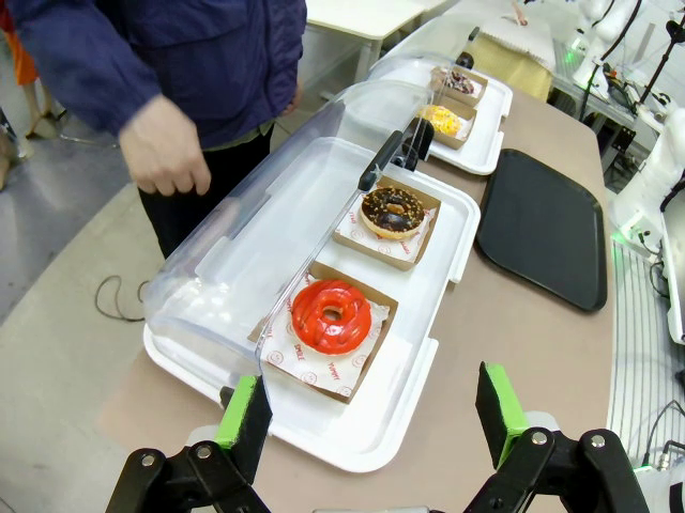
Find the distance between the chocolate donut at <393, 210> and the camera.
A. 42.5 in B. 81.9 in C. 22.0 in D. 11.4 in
C. 22.0 in
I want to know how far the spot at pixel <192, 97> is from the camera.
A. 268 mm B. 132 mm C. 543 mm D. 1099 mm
C. 543 mm
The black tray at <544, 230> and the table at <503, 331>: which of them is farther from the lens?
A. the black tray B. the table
A. the black tray
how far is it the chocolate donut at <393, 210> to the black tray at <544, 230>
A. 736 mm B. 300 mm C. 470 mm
B. 300 mm
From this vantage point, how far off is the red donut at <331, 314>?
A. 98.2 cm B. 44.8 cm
B. 44.8 cm
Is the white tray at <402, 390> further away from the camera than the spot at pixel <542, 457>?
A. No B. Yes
B. Yes
